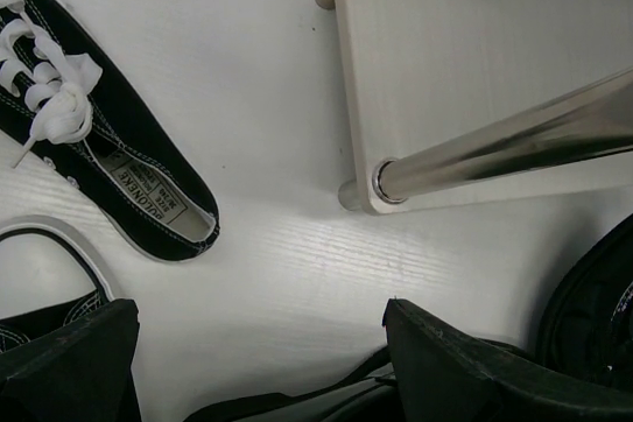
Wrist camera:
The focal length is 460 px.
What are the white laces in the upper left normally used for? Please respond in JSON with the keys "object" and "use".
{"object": "white laces", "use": "fastening a shoe securely on the foot"}

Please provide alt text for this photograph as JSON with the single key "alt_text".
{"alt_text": "Black and white footwear on a pale surface beside a piece of furniture with a shiny metal tube, with dark gripper fingers at the lower edge."}

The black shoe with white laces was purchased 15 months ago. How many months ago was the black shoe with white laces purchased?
15 months ago

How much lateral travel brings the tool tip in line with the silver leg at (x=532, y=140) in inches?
Approximately 4.2 inches to the right.

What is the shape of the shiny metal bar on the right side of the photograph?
Cylindrical

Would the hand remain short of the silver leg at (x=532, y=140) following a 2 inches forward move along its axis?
yes

